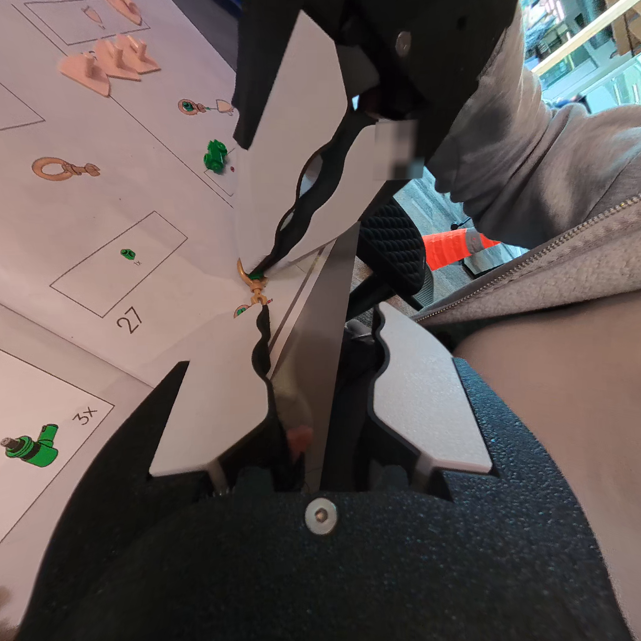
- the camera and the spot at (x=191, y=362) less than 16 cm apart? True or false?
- true
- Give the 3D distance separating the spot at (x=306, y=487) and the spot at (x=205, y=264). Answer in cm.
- That's roughly 12.0 cm.
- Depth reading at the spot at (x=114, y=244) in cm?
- About 11.2 cm from the camera.
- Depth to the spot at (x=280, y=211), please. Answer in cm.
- About 11.9 cm from the camera.
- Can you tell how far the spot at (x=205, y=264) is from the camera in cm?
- It's roughly 13.5 cm from the lens.
